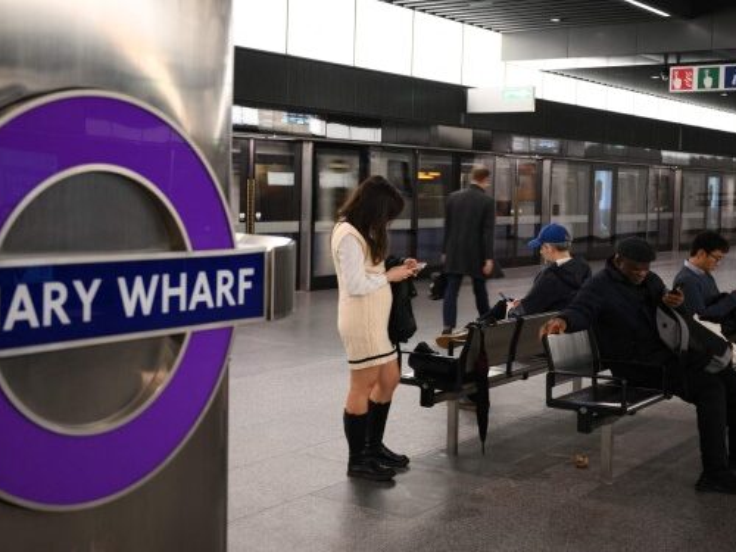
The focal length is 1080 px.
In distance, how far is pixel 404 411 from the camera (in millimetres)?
7489

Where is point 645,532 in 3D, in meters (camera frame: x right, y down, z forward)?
(1.29, 1.19, 5.04)

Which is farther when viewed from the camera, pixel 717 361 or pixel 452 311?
pixel 452 311

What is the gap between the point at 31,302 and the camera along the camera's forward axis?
1.53 metres

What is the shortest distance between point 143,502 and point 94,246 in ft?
1.54

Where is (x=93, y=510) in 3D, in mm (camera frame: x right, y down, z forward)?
(-447, 381, 1750)

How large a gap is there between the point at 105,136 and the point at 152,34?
0.73ft

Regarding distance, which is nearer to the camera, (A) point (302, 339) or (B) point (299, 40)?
(A) point (302, 339)

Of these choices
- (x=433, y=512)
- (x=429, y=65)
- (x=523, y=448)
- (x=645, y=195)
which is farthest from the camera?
(x=645, y=195)

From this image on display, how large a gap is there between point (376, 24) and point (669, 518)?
11982 mm

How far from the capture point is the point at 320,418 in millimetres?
7164

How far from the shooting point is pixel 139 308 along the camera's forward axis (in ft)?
5.59

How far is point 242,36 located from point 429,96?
4039 millimetres

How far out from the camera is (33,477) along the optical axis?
5.26ft

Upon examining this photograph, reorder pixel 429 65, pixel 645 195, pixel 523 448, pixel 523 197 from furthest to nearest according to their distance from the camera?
pixel 645 195, pixel 523 197, pixel 429 65, pixel 523 448

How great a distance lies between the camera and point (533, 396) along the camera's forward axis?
26.7ft

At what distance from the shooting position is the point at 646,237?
26.9 m

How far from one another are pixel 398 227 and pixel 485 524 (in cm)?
1236

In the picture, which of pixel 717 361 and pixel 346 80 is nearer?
pixel 717 361

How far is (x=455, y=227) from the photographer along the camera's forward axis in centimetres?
1131

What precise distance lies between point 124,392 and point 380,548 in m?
3.10

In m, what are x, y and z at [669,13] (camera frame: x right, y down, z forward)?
(4.39, -3.82, 15.82)

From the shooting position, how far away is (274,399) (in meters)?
7.76
